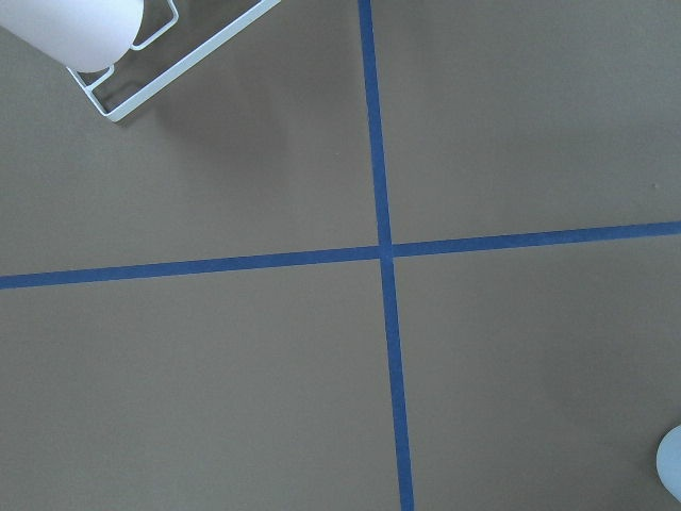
From where the picture was taken, the point at [222, 135] is about 38.6 cm away.
The z-distance from the camera to the point at [279, 409] is 37.1 cm.
The point at [490, 272] appears at a camera distance of 37.2 cm.
The point at [514, 455] sits 36.3 cm from the camera.
The point at [347, 100] sits 38.4 cm from the camera.
